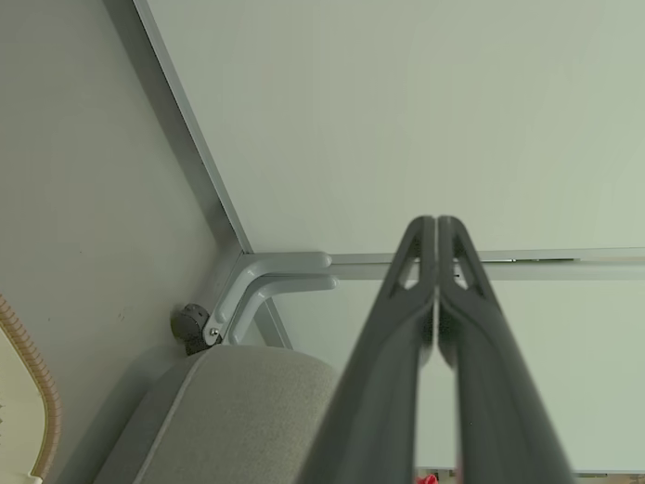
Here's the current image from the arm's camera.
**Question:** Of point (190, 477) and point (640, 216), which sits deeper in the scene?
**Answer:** Point (640, 216)

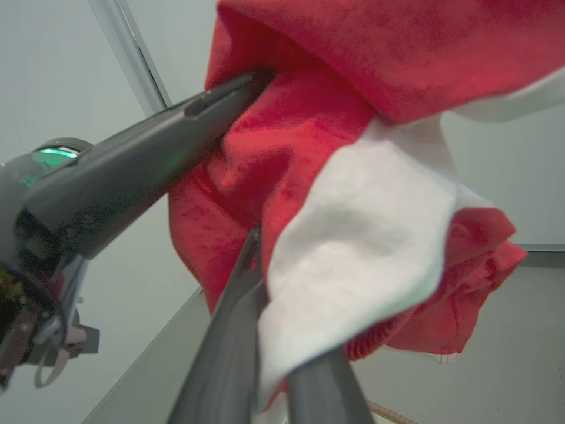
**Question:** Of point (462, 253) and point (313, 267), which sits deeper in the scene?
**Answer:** Point (462, 253)

